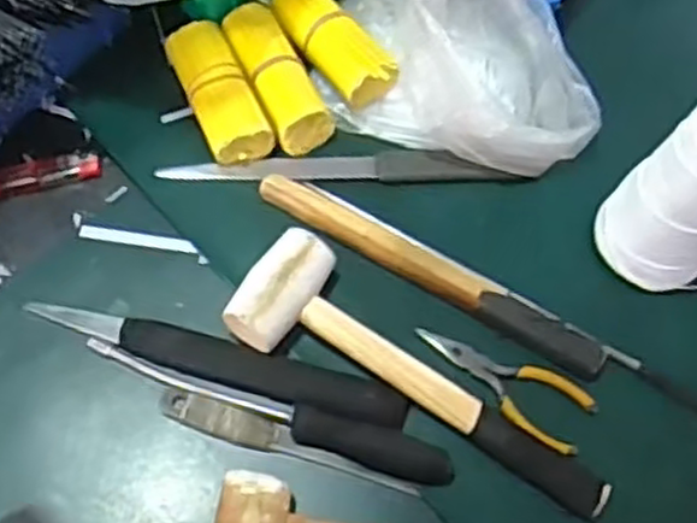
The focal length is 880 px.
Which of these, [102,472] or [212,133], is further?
[212,133]

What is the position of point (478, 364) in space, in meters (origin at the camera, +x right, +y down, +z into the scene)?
(0.086, 0.069, 0.611)

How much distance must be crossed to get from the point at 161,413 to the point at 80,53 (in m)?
0.303

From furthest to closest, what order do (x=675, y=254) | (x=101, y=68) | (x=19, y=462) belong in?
1. (x=101, y=68)
2. (x=675, y=254)
3. (x=19, y=462)

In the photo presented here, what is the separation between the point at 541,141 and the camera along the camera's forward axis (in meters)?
0.646

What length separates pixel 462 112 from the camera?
632 mm

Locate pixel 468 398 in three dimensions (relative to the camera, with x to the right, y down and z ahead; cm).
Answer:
(7.6, 8.7, 58.5)

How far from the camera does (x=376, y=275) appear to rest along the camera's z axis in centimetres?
63.2

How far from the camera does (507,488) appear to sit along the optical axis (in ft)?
1.906

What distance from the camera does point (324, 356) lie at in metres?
0.605

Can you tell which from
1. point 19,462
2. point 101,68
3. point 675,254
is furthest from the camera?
point 101,68

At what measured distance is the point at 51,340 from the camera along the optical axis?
1.971 feet

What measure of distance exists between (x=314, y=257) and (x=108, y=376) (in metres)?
0.161

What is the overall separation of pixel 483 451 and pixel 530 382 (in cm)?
5.9

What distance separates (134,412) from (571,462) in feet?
0.936

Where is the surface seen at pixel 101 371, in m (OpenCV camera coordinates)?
(-0.168, 0.075, 0.591)

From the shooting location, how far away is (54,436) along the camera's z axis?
1.864ft

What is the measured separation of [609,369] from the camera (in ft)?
2.044

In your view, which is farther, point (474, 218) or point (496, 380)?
point (474, 218)

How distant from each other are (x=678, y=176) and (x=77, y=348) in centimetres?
40.4

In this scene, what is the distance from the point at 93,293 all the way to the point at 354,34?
10.70 inches

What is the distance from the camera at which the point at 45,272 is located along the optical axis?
2.056 ft

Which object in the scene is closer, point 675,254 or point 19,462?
point 19,462
